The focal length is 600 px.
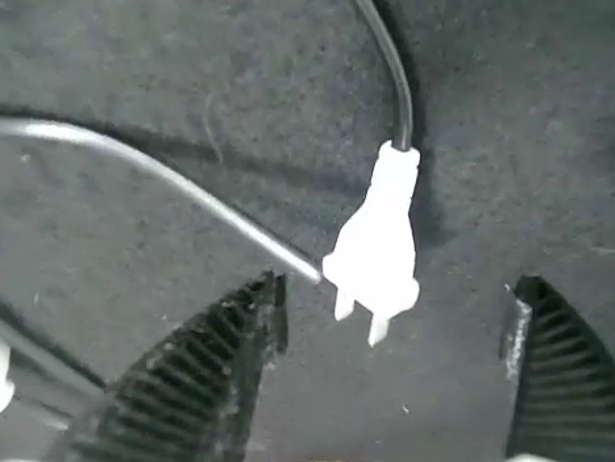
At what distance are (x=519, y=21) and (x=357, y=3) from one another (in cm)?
3.2

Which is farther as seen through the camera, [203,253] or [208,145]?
[203,253]

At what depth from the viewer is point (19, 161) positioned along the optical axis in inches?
5.99

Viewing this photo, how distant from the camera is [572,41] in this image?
0.118 m

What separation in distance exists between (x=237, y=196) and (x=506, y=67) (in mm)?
72

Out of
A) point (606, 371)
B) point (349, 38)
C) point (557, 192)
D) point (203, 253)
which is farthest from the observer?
point (203, 253)

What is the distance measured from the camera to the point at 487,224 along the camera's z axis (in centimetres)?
15.2

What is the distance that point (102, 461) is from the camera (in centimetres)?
8.5

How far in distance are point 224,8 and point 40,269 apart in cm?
10.2

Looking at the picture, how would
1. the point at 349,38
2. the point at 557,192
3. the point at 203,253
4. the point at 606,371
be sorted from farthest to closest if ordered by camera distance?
the point at 203,253, the point at 557,192, the point at 349,38, the point at 606,371

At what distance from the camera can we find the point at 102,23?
0.410 feet

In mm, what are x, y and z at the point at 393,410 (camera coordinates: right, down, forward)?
(31, 64, 216)

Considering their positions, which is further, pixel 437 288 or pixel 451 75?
pixel 437 288

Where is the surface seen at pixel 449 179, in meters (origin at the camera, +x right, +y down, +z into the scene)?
(0.035, -0.012, 0.144)

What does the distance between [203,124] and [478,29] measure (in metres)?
0.064

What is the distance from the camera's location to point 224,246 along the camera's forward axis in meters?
0.167

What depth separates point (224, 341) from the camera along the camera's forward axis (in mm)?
108

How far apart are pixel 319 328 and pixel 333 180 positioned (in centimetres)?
5.9

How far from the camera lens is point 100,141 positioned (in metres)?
0.144

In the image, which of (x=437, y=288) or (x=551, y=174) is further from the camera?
(x=437, y=288)

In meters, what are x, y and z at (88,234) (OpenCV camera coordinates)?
(-0.060, 0.001, 0.168)

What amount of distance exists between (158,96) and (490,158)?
7.8 cm

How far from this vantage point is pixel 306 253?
16.5cm
